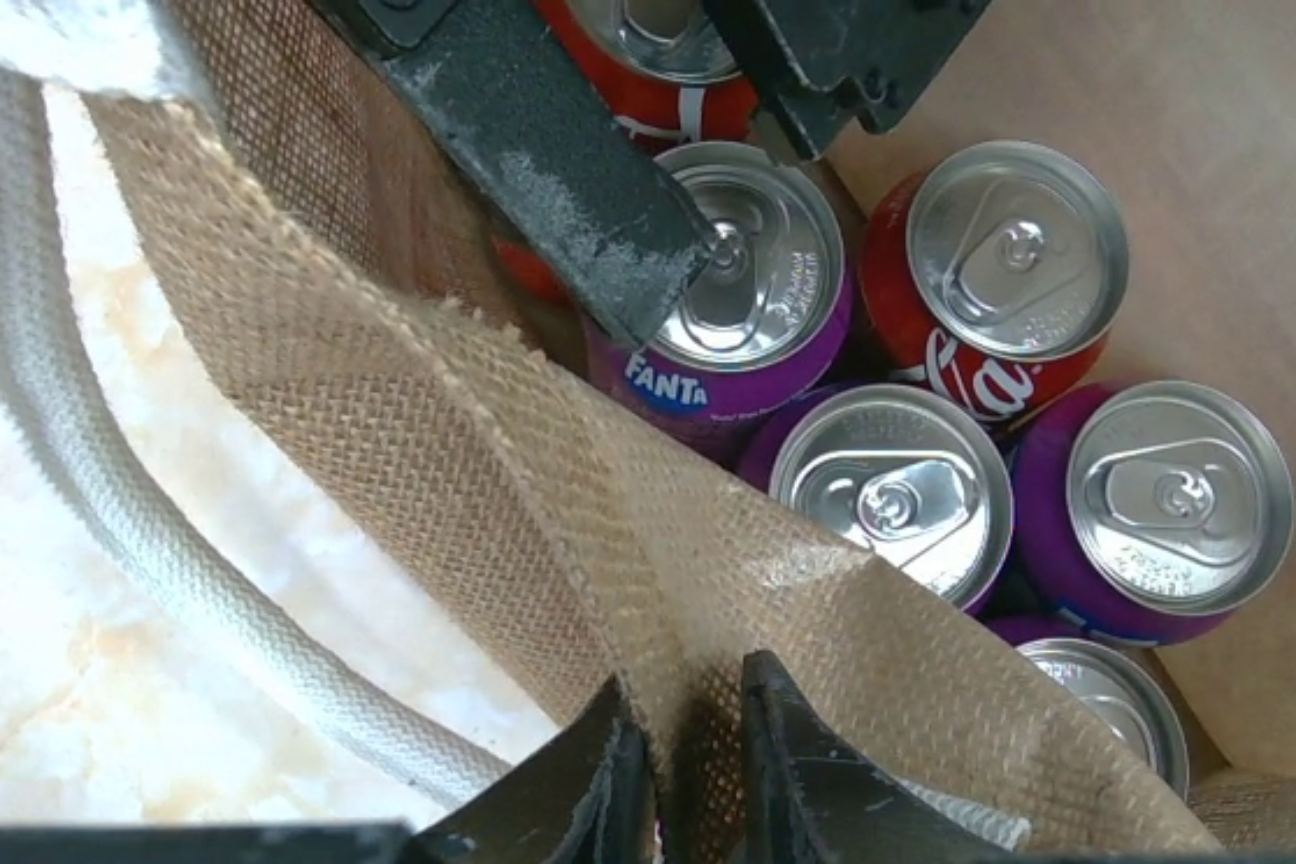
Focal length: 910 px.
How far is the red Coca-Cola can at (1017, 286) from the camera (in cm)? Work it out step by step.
Physical span ~ 5.9 cm
Opposite edges: (874, 216), (1108, 330)
Apparent span = sqrt((1108 - 874)**2 + (330 - 216)**2) = 260 px
Depth = focal length * physical span / apparent span = 910 * 5.9 / 260 = 20.6 cm
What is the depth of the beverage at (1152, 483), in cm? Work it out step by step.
Physical span ~ 5.9 cm
Opposite edges: (1149, 384), (1159, 642)
Apparent span = sqrt((1159 - 1149)**2 + (642 - 384)**2) = 258 px
Depth = focal length * physical span / apparent span = 910 * 5.9 / 258 = 20.8 cm
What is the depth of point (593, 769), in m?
0.094
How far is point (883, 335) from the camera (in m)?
0.214
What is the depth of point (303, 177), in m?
0.131
